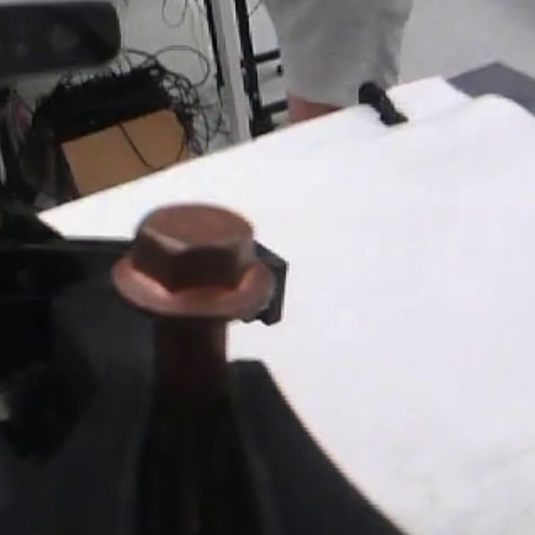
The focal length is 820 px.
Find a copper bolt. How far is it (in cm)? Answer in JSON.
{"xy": [192, 271], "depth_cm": 9.9}
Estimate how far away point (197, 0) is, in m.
2.925
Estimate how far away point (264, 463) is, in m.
0.089
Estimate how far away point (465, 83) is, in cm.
80.6
